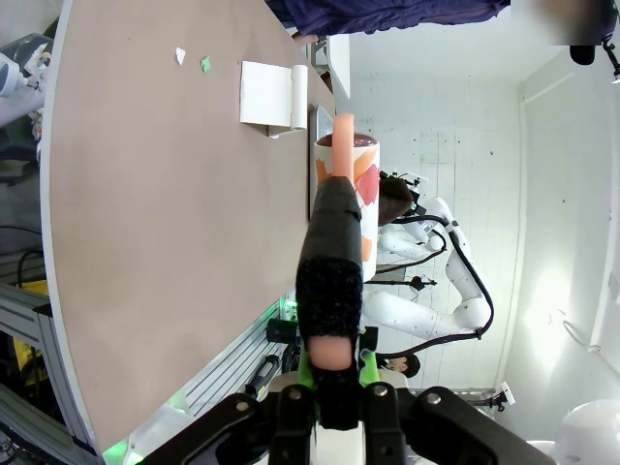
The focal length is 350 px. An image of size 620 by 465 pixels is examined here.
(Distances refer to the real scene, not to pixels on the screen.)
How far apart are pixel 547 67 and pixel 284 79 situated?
11.255ft

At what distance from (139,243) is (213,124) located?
0.667 ft

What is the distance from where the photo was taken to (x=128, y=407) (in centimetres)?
28.6

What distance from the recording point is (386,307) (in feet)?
3.702

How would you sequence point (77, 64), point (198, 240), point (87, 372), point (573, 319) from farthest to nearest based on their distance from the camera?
point (573, 319)
point (198, 240)
point (87, 372)
point (77, 64)

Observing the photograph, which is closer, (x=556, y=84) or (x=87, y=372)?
(x=87, y=372)

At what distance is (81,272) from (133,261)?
65mm

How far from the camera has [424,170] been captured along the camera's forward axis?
3.947 m

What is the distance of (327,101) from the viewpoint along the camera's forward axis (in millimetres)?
1185

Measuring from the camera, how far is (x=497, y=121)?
353.6 cm

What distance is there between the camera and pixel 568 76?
2229mm

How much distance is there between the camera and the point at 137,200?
306 mm

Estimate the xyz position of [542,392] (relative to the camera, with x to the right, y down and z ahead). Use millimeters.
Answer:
(2251, 1498, 2640)

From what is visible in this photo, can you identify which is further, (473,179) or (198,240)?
(473,179)

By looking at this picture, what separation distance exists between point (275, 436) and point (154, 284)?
0.298 m

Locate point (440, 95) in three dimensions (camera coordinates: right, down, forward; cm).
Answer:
(152.5, -166.7, 370.3)

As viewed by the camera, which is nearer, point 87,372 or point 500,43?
point 87,372

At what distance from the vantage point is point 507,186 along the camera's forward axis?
363.8 cm

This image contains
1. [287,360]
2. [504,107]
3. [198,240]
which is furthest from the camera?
[504,107]

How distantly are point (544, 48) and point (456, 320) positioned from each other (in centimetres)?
278.3

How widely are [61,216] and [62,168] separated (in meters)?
0.036

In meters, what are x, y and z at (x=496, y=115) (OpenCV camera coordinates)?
(2.164, -1.417, 3.525)

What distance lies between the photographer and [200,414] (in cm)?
66.2
